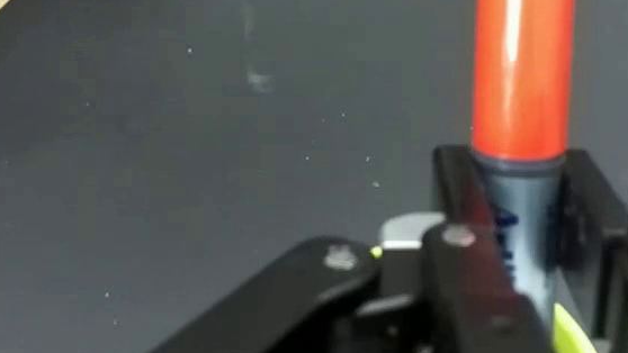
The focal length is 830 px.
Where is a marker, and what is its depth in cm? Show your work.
Pixel: (522, 133)
Endpoints: (472, 137), (566, 142)
Span in the image = √((566 − 472)² + (142 − 137)²) = 94 px
Physical span ≈ 1.8 cm
Depth = focal length × physical span / span in the image = 830 × 1.8 / 94 = 15.9 cm
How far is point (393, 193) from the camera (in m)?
0.330
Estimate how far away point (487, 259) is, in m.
0.122
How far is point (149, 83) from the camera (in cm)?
35.2
